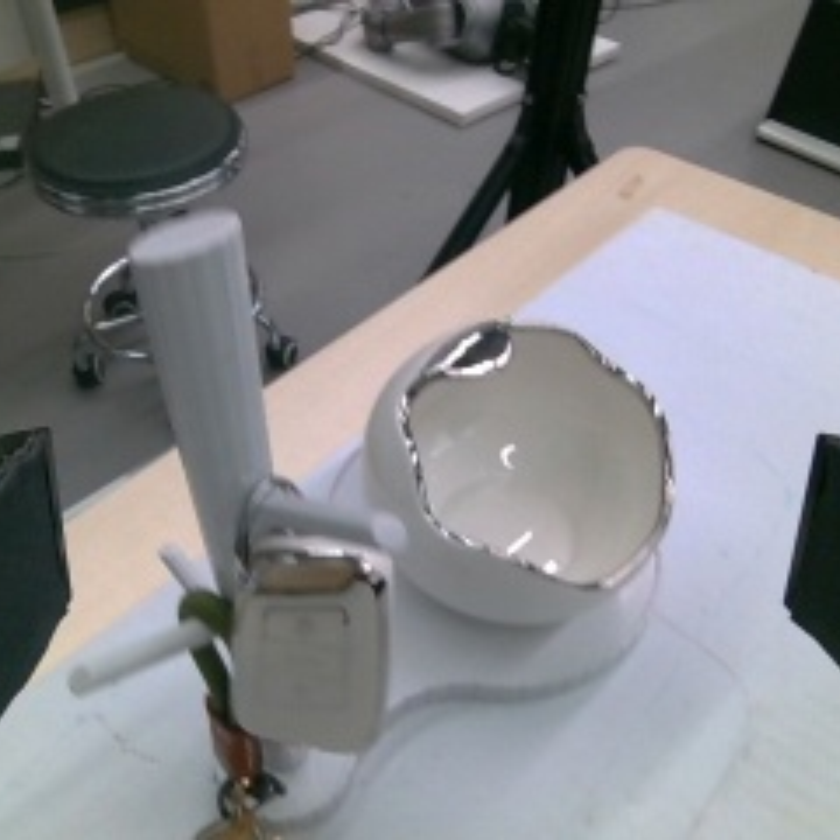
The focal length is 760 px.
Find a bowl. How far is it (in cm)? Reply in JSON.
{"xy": [516, 432], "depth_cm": 36.9}
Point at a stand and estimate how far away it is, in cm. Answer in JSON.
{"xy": [547, 148], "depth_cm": 136.8}
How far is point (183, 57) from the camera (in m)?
2.178
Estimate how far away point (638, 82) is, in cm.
218.7
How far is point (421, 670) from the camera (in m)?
0.330
